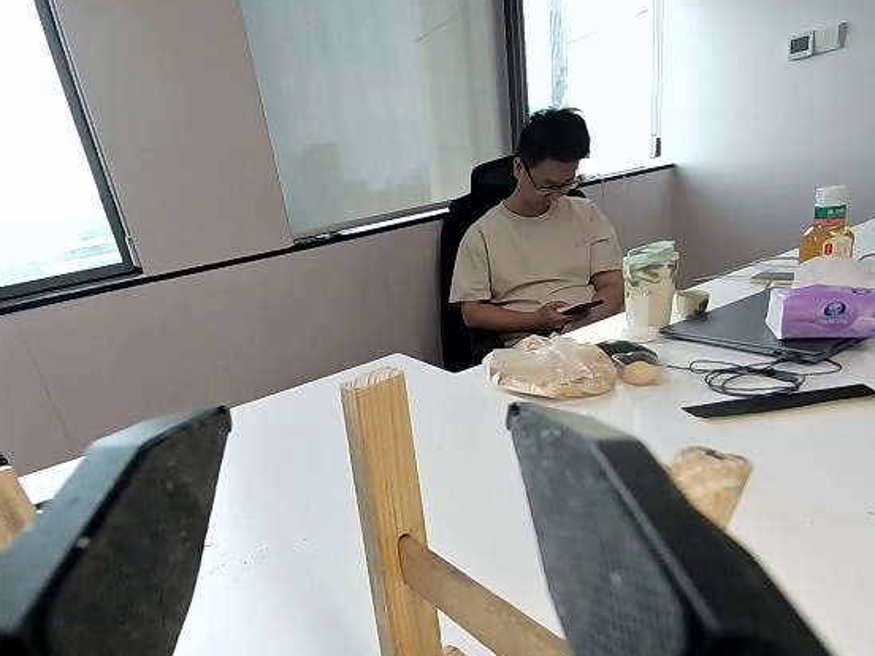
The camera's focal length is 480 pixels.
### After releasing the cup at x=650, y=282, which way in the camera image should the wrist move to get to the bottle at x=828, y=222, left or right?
right

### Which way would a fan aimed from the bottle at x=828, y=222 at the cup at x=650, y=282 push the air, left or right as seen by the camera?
left

